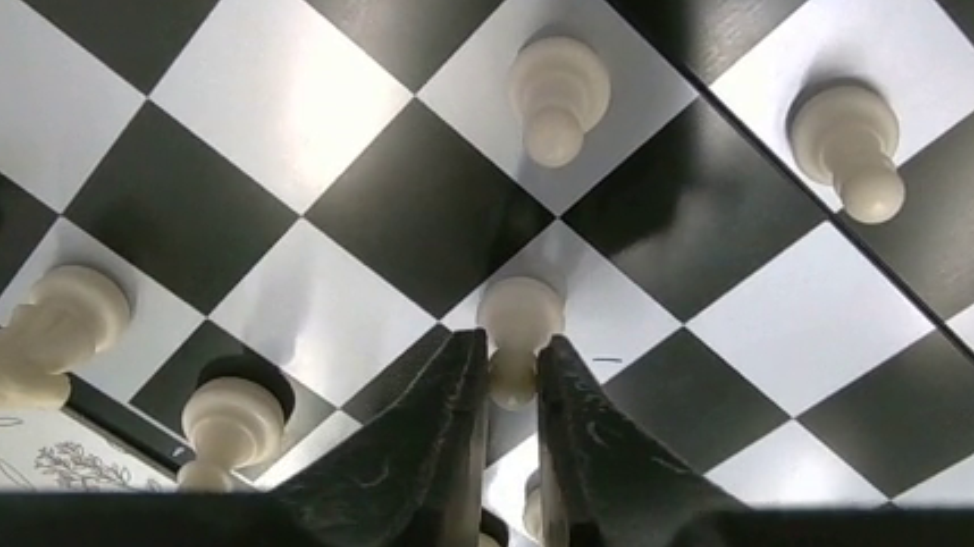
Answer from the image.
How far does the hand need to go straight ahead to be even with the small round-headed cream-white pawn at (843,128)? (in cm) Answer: 1.4
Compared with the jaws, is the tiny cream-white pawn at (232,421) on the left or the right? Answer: left
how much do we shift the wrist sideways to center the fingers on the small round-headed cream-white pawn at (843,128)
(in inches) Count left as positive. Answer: -1.9
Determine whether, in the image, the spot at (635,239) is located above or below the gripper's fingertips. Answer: above
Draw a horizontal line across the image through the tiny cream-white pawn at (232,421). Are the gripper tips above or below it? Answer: above
